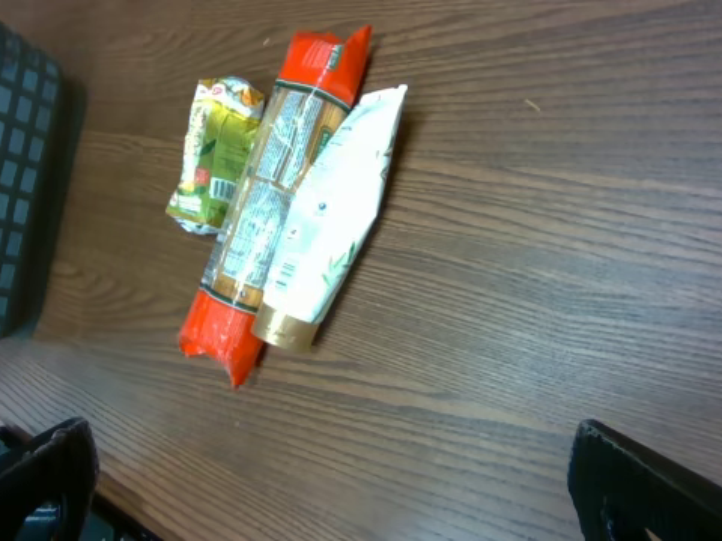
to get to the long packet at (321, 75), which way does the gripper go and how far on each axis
Roughly 1.0 cm to the left, 5.0 cm up and 34.2 cm forward.
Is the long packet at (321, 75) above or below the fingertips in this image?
The long packet at (321, 75) appears above the fingertips in the image.
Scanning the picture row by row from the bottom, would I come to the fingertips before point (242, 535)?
No.
